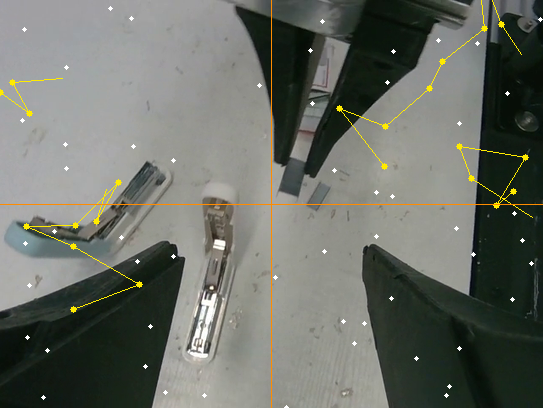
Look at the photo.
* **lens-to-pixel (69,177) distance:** 39.4cm
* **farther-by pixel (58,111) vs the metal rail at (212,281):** 7.5cm
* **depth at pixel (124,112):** 42.6cm
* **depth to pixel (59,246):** 28.0cm
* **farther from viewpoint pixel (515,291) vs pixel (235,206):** pixel (515,291)
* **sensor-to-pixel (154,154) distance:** 40.9cm
